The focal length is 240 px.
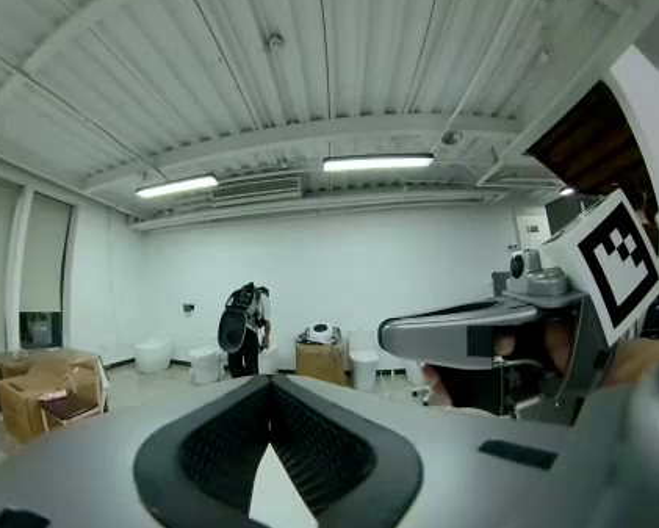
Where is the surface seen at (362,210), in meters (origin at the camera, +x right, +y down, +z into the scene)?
(0.523, -0.818, 3.707)

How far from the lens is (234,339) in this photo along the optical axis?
2.14 meters

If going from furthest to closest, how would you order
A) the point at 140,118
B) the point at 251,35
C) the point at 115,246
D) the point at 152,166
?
the point at 115,246 → the point at 152,166 → the point at 140,118 → the point at 251,35

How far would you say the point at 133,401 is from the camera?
6.084 feet

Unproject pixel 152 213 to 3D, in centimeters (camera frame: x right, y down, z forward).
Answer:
(-306.5, -89.3, 335.4)

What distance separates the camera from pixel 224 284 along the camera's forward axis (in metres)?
3.43

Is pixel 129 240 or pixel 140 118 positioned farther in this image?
pixel 129 240

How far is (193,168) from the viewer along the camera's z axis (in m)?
2.62

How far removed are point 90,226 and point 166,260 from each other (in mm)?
1403

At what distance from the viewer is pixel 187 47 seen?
114.5cm

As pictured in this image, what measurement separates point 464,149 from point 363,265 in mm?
2126

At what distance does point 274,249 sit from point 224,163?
1.47 metres

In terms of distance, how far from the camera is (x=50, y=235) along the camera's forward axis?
181.0 cm

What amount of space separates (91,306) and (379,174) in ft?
15.87

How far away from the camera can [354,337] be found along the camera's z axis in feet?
10.80

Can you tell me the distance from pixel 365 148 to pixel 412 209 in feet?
4.42

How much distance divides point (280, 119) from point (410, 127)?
1.34m

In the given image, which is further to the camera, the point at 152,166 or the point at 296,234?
the point at 296,234

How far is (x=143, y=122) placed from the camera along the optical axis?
1.75 metres

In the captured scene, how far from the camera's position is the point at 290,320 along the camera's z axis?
345.0cm

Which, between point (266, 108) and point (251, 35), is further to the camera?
point (266, 108)

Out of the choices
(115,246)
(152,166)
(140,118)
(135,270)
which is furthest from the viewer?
(135,270)

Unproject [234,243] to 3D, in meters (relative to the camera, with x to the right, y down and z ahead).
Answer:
(-1.489, -0.321, 3.508)
